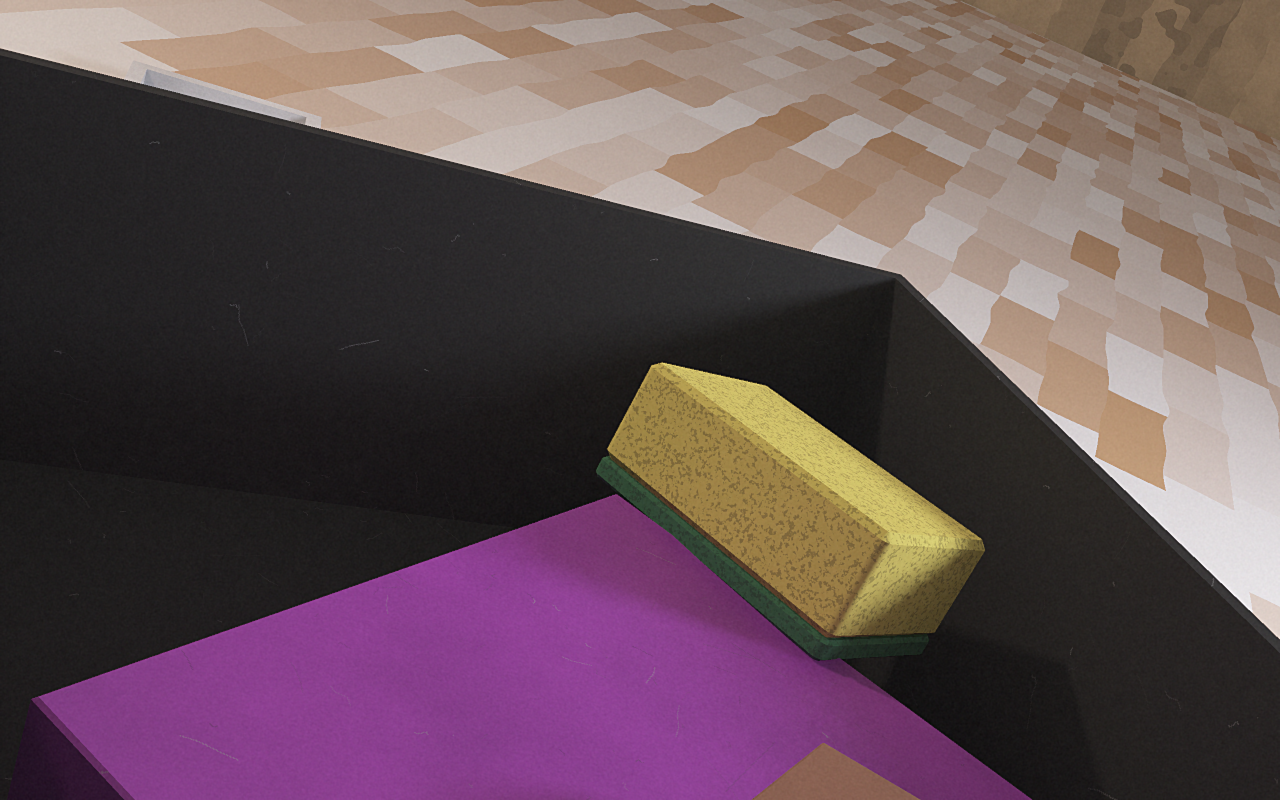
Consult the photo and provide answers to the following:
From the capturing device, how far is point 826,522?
335mm

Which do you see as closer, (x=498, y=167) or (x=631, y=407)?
(x=631, y=407)

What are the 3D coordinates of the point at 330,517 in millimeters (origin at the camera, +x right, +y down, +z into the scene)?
(-96, 36, 438)

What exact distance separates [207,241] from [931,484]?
0.225m

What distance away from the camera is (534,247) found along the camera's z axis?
42.0 cm

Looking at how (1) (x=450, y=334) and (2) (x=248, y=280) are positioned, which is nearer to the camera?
(2) (x=248, y=280)

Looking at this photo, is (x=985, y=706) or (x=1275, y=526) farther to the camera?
(x=1275, y=526)

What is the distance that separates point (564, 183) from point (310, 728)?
615mm

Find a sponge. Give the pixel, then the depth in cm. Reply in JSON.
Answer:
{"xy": [789, 515], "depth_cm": 34.2}

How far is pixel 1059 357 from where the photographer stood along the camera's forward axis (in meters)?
0.902

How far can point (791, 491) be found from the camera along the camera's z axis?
34.2 centimetres

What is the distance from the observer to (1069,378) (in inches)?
34.22

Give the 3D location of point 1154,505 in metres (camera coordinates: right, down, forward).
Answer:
(0.265, 0.054, 0.727)

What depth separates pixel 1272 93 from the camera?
9.343 ft

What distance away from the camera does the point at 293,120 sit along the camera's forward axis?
72.3cm

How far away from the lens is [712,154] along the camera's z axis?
103.3 centimetres

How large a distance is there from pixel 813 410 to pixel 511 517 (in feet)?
0.360

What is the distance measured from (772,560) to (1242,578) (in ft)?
1.412
